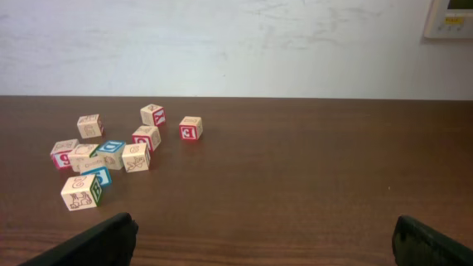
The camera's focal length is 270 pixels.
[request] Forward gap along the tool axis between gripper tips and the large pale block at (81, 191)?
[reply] Still 17.9 cm.
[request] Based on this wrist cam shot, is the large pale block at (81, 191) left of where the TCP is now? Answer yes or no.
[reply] Yes.
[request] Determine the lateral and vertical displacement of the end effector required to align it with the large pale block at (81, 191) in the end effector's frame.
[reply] Go 21.2 cm to the left and 12.3 cm down.
